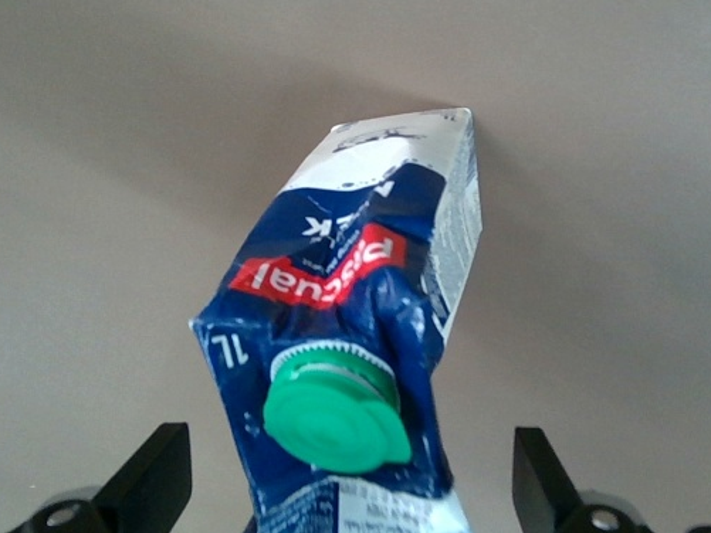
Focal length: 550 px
What's the distance between the spot at pixel x=525, y=268 and the spot at pixel x=663, y=448 (cm)?
16.4 cm
What's the distance between the spot at pixel x=501, y=417 and the spot at pixel x=189, y=513 (cm)?
28.2 cm
What's the distance between the spot at pixel x=334, y=407 and the spot at pixel x=277, y=430 (cm)?
1.9 cm
From where this photo was taken, how far away is the spot at pixel x=189, y=513 (cm)?
47.7 cm
Depth-wise, which is further back, the spot at pixel x=501, y=417 or the spot at pixel x=525, y=268?
the spot at pixel x=501, y=417
So which is further, the spot at pixel x=234, y=133 or the spot at pixel x=277, y=430?
the spot at pixel x=234, y=133
